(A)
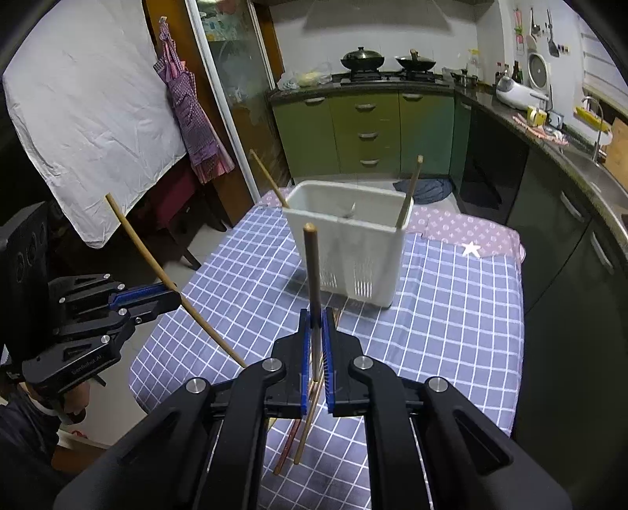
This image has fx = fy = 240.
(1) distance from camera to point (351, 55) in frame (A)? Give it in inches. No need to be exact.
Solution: 48 in from the camera.
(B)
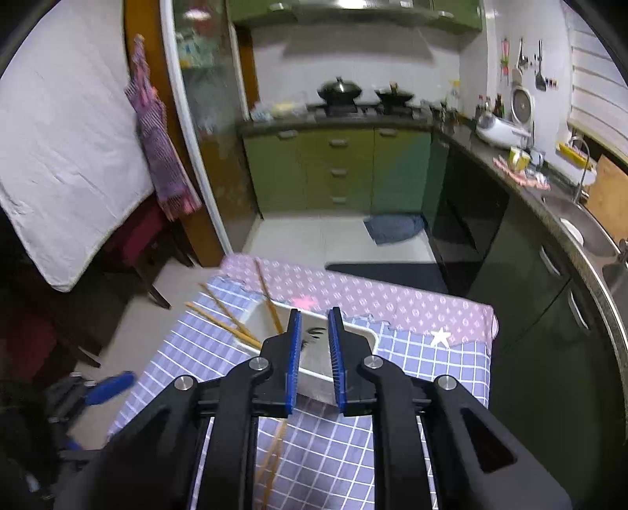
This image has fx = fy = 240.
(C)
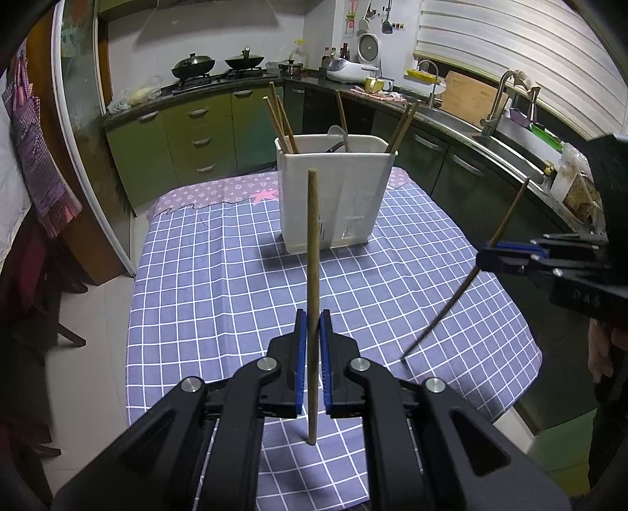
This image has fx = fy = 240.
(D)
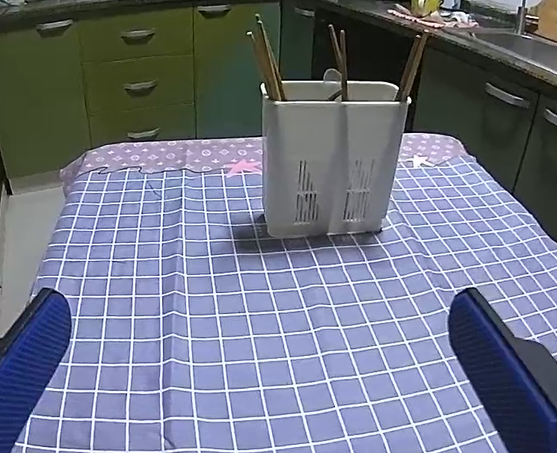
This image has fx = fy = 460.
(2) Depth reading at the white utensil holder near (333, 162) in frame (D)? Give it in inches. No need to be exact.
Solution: Approximately 18 in.
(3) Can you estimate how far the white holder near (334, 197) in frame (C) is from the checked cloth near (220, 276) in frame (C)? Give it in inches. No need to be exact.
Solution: Somewhere around 7 in.
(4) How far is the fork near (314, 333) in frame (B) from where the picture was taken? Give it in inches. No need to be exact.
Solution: 10 in, roughly.
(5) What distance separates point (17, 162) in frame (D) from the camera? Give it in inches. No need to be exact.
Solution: 68 in from the camera.
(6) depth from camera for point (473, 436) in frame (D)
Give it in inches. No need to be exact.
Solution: 12 in.
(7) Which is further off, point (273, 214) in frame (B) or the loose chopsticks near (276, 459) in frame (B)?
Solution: Point (273, 214) in frame (B).
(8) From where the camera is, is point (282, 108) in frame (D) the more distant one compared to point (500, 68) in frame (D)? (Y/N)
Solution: N
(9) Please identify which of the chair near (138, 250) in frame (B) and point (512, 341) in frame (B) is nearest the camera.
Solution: That would be point (512, 341) in frame (B).
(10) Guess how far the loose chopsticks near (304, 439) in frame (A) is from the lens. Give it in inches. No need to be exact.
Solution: The depth is 9 in.
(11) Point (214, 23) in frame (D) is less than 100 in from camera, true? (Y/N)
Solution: Y
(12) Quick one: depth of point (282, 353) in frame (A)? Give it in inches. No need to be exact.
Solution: The camera is 3 in from point (282, 353) in frame (A).
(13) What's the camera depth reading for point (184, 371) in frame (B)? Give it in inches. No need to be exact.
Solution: Looks like 14 in.
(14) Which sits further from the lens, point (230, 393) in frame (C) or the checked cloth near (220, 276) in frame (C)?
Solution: That would be the checked cloth near (220, 276) in frame (C).
